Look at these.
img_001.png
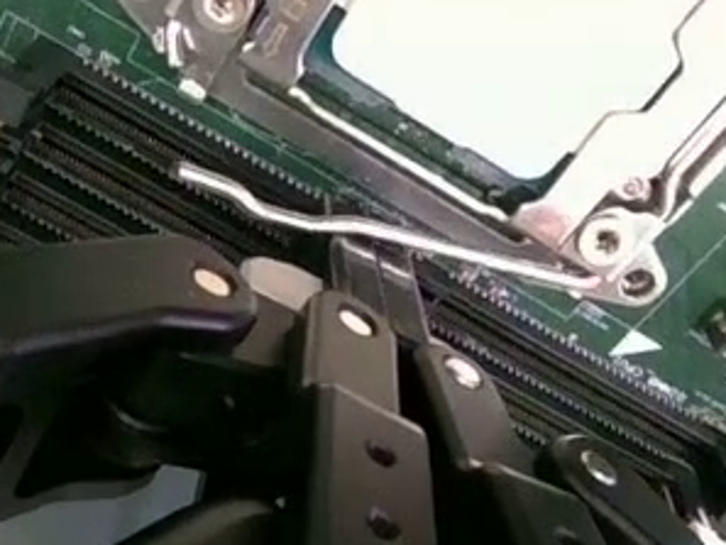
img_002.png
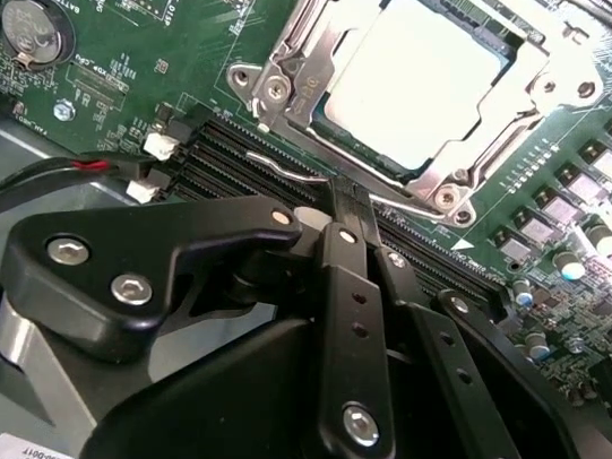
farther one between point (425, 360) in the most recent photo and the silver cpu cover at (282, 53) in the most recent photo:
silver cpu cover at (282, 53) in the most recent photo
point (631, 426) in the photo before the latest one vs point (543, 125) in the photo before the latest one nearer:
point (543, 125) in the photo before the latest one
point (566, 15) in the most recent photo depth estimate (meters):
0.13
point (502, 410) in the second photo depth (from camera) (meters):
0.10
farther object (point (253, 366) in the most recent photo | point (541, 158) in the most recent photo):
point (541, 158) in the most recent photo
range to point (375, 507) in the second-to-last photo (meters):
0.08
